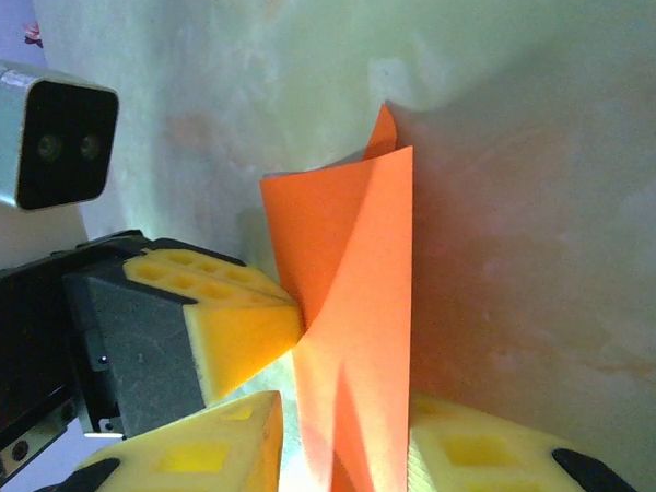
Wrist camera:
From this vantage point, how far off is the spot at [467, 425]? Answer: about 7.2 cm
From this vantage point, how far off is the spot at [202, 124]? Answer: about 18.8 cm
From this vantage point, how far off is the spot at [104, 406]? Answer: about 15.5 cm
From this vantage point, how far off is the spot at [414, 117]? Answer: about 9.5 cm
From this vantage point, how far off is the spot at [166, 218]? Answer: about 26.2 cm
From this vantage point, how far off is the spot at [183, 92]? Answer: about 19.8 cm
